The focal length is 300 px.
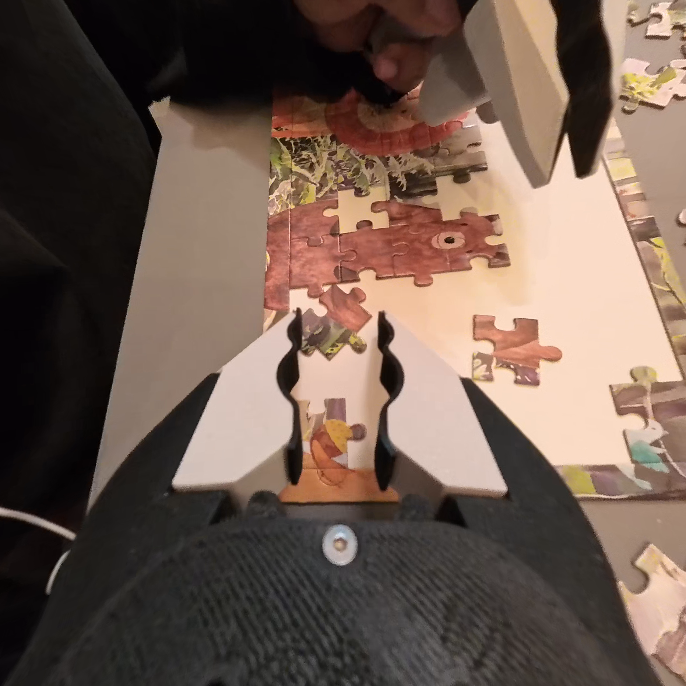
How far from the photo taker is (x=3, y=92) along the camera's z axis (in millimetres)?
150

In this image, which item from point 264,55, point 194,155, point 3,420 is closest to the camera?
point 3,420

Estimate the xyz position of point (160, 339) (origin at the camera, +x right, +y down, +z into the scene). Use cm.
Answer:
(-11.3, -0.2, 18.4)

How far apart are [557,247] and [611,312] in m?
0.04

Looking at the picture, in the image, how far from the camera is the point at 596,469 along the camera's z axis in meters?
0.13

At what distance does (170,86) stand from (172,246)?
14.4cm

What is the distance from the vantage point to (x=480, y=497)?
61 millimetres

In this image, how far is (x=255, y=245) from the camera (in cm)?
19.3

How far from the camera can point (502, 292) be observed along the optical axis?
0.16m

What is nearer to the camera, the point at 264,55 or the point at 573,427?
the point at 573,427

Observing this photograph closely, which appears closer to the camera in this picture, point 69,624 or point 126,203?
point 69,624

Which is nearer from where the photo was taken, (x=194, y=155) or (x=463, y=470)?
(x=463, y=470)

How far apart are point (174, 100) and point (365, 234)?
0.21 meters

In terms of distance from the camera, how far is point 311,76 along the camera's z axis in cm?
20.0

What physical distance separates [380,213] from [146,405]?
7.17 inches

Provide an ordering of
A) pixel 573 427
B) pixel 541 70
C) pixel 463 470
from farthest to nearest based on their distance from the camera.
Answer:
pixel 573 427, pixel 541 70, pixel 463 470

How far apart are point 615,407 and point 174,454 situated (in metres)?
0.18

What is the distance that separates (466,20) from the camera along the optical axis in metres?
0.10

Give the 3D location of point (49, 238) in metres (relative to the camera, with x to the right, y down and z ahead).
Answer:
(-0.171, -0.061, 0.171)

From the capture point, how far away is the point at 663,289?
0.15m

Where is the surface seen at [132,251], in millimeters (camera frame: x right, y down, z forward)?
(-150, -65, 209)

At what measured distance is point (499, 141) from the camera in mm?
188

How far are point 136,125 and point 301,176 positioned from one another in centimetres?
13.0
